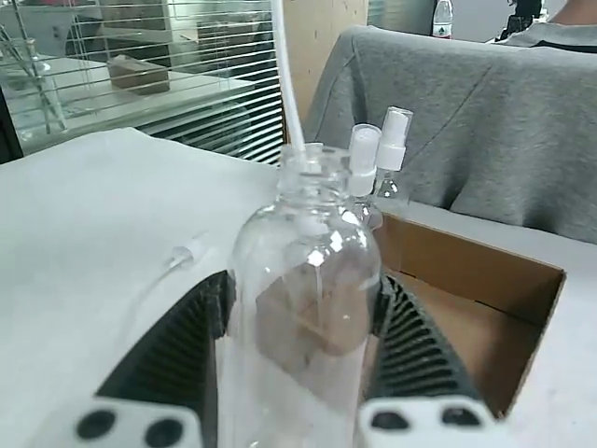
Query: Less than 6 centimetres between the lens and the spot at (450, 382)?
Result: no
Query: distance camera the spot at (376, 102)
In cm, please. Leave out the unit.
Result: 46.5
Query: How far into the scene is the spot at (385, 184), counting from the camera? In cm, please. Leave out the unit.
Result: 31.0
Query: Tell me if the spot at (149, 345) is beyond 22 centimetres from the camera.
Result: no
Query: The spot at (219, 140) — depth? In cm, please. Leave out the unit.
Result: 109.7
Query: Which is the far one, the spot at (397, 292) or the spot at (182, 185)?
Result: spot at (182, 185)
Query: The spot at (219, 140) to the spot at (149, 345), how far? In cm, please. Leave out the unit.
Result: 105.1
